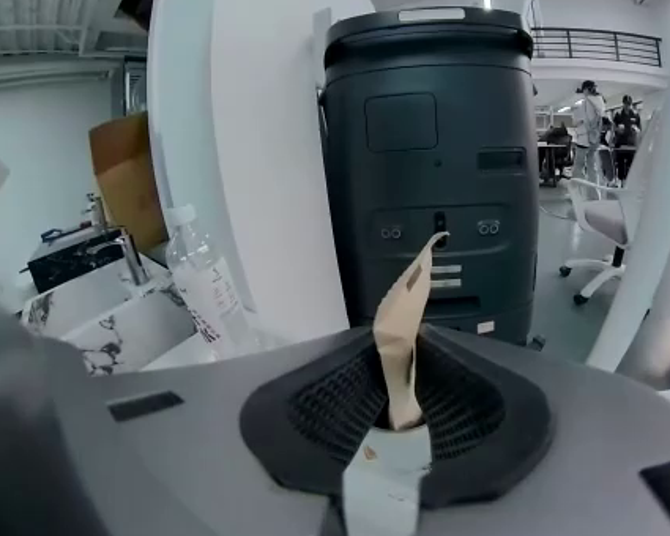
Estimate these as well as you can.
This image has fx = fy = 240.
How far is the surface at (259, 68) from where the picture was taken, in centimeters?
roughly 30.3 centimeters
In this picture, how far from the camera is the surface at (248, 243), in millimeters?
roughly 375 millimeters
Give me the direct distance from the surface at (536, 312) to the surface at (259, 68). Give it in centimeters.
roughly 127.1 centimeters
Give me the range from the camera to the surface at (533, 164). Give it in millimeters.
roughly 376 millimeters
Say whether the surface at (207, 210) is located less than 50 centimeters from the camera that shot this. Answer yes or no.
yes
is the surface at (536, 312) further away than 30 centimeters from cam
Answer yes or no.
yes
